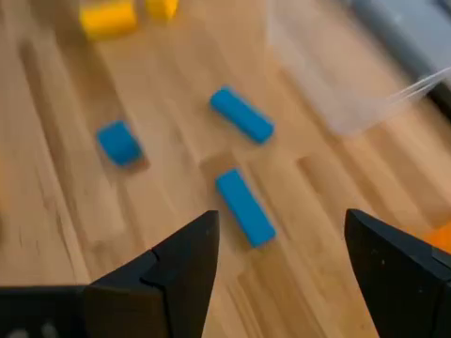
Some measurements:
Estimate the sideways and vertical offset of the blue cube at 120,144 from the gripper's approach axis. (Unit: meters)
Go 0.143 m to the left and 0.024 m down.

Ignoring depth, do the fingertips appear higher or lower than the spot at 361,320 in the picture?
The fingertips are higher in the picture.

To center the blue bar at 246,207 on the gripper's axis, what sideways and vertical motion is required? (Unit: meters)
The alignment correction needed for the blue bar at 246,207 in the tool frame is 0.021 m to the left and 0.079 m down.

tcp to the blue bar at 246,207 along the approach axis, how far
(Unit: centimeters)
About 16.2 cm.

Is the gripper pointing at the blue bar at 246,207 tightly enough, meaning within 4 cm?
Nope

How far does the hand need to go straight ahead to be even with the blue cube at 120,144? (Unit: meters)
Estimated 0.187 m.

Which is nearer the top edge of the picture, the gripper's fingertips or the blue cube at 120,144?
The blue cube at 120,144 is closer to the top edge than the gripper's fingertips.

